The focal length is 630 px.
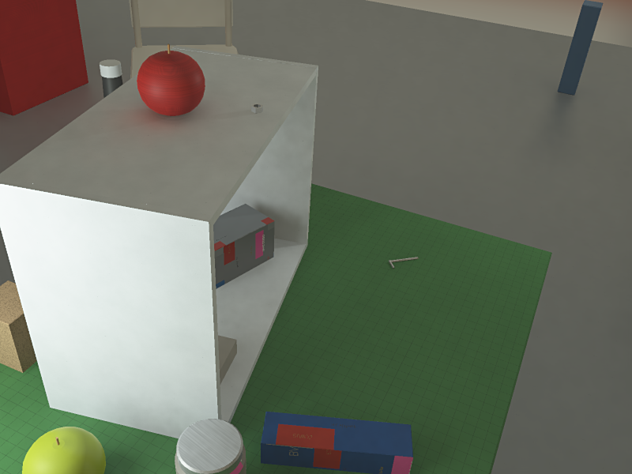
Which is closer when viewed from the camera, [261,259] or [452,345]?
[452,345]

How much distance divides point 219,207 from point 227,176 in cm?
5.7

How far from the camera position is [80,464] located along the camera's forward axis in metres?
0.64

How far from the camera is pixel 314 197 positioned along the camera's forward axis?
4.028 ft

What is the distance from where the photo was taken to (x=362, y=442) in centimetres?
71.6

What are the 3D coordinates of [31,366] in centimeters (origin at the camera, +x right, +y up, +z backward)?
(-37.6, -17.2, -82.9)

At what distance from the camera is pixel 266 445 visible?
2.328ft

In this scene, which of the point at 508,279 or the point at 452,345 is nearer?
the point at 452,345

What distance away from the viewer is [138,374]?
0.70 m

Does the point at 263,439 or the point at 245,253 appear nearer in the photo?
the point at 263,439

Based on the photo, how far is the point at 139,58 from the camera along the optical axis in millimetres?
2552

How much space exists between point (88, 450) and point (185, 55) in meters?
0.44

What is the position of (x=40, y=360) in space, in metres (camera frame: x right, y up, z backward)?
(-0.320, -0.144, -0.729)

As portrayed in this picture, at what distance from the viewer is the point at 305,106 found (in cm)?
93.8

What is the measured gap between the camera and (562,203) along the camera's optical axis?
2698 mm

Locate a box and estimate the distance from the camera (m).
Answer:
(336,444), 0.711 m

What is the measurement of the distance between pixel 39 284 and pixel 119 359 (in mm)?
119

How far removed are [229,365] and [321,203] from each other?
0.46 m
